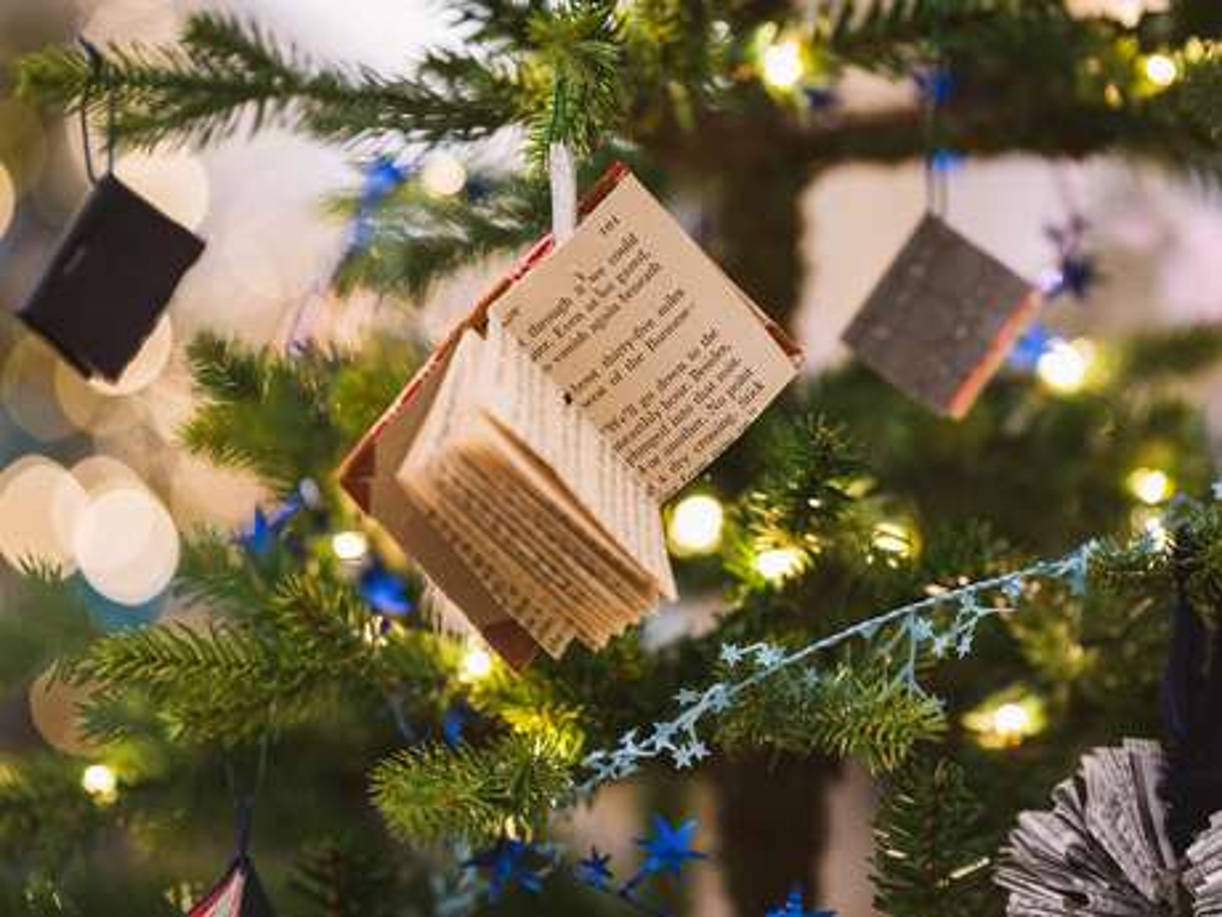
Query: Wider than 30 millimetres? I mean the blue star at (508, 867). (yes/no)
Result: no
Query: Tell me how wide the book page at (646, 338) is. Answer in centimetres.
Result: about 4.0 centimetres
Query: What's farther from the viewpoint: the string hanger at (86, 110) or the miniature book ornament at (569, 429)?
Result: the string hanger
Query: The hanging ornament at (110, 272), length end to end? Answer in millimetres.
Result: about 76 millimetres
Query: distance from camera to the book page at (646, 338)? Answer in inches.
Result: about 18.2 inches
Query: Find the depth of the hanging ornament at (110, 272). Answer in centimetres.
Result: about 54.3 centimetres
